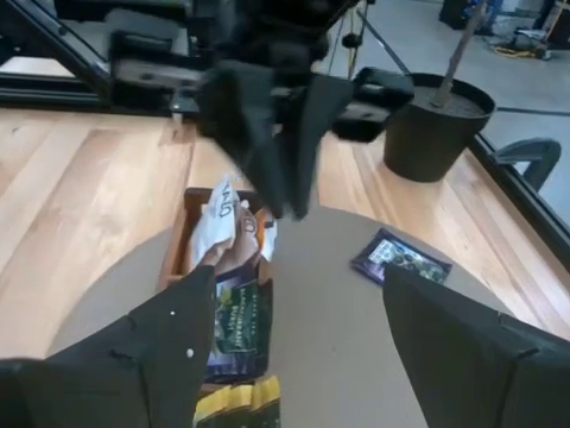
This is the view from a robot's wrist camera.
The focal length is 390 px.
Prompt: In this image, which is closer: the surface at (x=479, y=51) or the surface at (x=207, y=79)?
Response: The surface at (x=207, y=79) is the nearer one.

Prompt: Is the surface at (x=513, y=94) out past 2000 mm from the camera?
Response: Yes

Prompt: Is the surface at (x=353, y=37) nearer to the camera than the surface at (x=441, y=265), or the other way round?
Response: The surface at (x=441, y=265) is nearer.

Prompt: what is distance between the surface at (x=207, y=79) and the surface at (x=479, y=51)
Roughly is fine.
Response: Roughly 4300 mm.

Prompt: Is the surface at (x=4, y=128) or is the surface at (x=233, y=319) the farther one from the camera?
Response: The surface at (x=4, y=128), I'd say.

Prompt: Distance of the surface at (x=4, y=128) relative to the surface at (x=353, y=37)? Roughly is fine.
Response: 967 mm or so.

